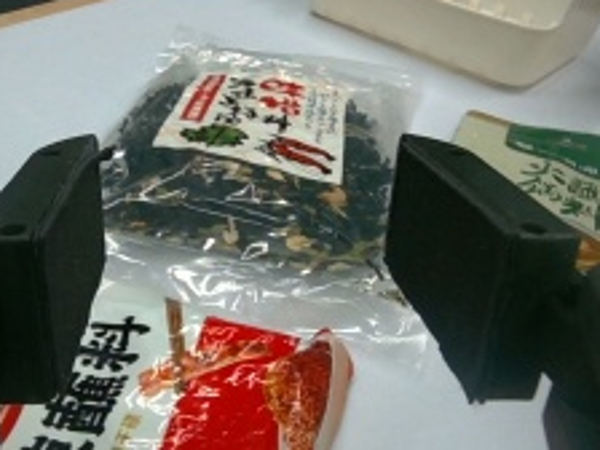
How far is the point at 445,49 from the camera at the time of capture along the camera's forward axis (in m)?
0.473

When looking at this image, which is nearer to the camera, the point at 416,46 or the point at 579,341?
the point at 579,341

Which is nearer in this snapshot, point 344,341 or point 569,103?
point 344,341

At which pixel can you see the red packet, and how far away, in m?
[220,435], 0.197 m

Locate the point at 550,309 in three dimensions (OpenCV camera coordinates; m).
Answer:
(0.032, 0.011, 0.082)

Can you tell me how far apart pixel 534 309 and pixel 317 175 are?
22.3 cm

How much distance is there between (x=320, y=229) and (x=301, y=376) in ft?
0.264

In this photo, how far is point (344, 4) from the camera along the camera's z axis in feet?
1.667

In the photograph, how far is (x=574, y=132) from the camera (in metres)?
0.423

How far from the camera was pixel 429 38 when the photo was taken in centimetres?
47.6

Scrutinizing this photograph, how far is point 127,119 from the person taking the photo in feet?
1.101

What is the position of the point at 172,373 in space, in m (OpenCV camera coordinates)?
(-0.048, 0.056, 0.216)

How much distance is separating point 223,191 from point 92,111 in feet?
0.487

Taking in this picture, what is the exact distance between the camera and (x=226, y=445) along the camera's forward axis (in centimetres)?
19.4

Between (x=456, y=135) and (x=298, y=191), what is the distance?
0.158m

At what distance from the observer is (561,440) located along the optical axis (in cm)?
8.0

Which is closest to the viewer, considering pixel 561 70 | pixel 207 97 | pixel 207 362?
pixel 207 362

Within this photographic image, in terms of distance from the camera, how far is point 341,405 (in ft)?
0.736
